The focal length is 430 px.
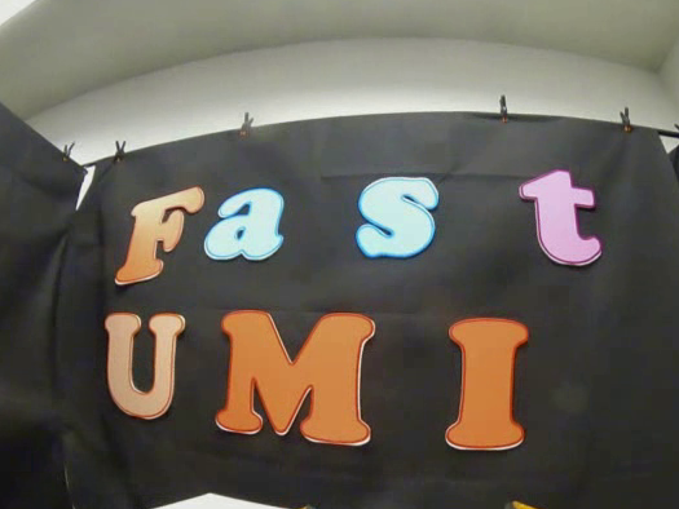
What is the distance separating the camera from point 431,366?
0.761 metres

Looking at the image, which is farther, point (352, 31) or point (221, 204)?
point (352, 31)

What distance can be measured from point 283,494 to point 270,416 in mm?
193

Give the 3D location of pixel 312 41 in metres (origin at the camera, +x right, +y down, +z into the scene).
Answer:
(-0.200, -1.327, 1.951)

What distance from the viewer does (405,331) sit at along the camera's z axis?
80.4 centimetres

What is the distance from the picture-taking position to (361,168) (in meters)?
1.014

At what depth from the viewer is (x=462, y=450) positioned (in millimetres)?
673

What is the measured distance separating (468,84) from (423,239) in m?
1.168

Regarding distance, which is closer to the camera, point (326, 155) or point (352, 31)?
point (326, 155)

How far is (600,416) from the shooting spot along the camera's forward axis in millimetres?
625

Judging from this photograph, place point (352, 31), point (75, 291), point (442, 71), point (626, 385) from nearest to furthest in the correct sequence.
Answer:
point (626, 385), point (75, 291), point (442, 71), point (352, 31)

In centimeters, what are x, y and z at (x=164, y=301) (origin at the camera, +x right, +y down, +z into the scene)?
(-44.3, 11.5, 96.4)

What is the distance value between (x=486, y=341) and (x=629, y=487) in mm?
478

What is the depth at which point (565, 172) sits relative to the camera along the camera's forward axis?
2.923 feet

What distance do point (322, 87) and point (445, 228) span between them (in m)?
1.165

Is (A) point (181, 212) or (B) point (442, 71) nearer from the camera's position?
(A) point (181, 212)

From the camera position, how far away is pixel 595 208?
0.837 m

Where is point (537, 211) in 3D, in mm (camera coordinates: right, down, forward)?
(442, -127, 858)

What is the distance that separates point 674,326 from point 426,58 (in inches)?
65.36

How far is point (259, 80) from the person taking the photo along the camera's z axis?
5.772ft

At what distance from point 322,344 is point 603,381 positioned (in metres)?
0.590

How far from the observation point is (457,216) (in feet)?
2.939

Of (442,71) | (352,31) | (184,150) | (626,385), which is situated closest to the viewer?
(626,385)
